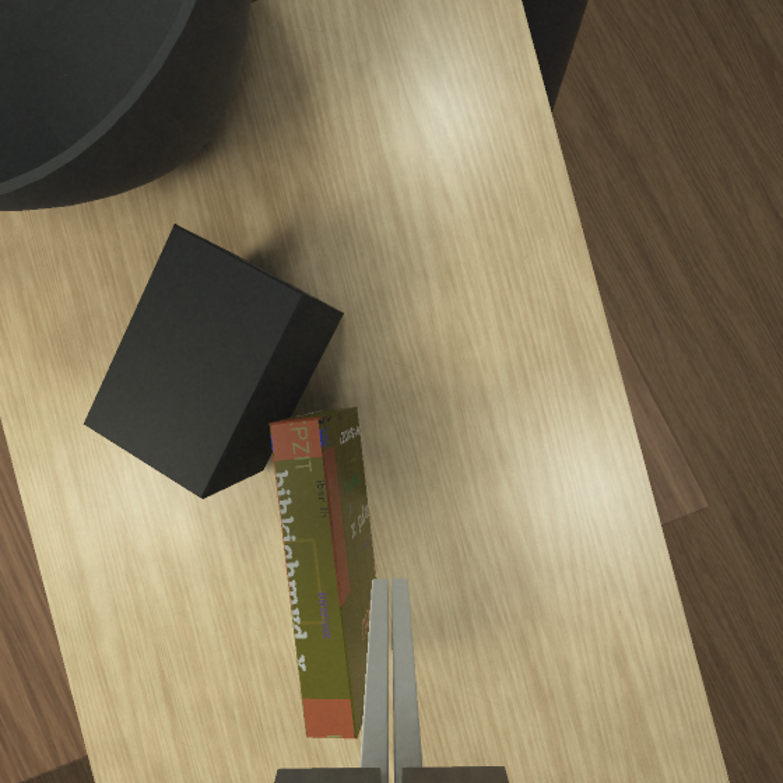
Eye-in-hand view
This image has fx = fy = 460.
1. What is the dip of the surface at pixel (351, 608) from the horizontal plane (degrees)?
90°.
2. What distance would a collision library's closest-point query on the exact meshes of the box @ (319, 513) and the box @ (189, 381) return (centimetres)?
1.1 centimeters.
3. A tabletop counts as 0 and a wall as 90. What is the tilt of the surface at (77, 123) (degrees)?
0°.
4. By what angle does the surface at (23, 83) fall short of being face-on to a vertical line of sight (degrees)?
54°.
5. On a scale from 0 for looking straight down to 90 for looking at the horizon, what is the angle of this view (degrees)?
10°.
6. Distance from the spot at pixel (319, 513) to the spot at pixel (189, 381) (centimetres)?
7.6 centimeters.
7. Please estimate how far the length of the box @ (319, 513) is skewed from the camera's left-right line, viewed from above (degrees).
84°.
